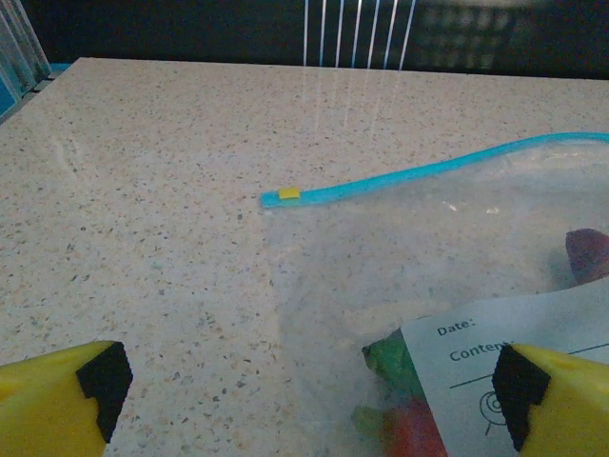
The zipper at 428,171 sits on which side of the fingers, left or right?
right
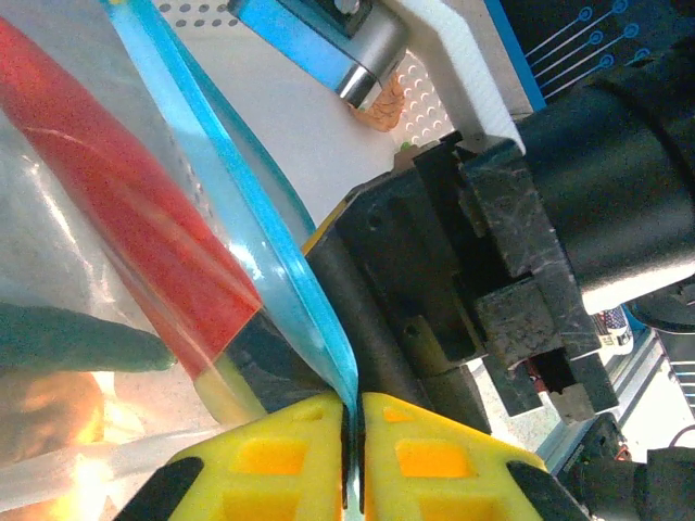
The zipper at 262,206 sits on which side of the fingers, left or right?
left
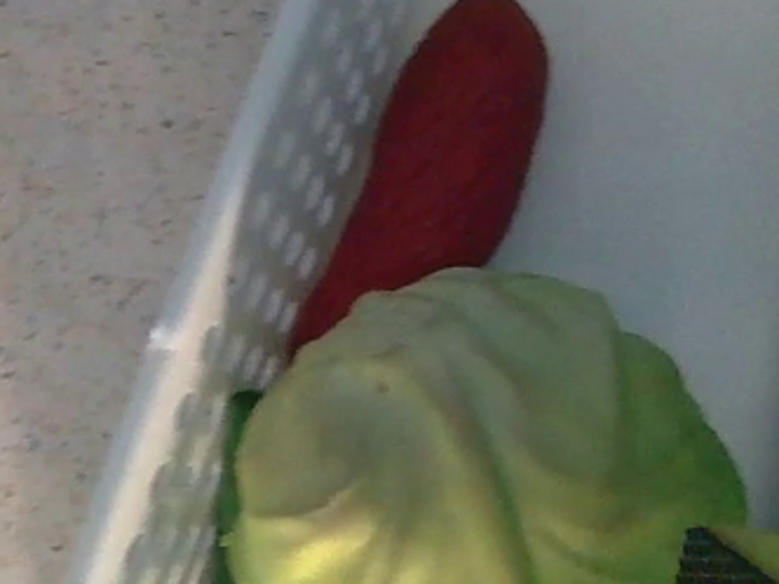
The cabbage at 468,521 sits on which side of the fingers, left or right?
right
